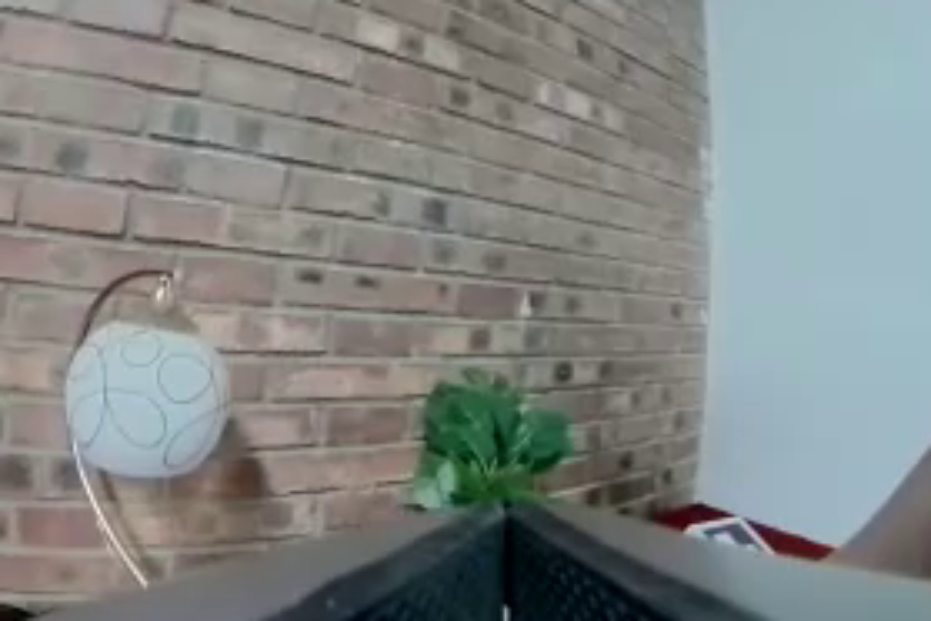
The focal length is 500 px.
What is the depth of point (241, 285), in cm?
56.1
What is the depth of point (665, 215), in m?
1.016
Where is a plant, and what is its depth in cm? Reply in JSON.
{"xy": [488, 442], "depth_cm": 58.4}
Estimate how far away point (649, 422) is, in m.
0.963
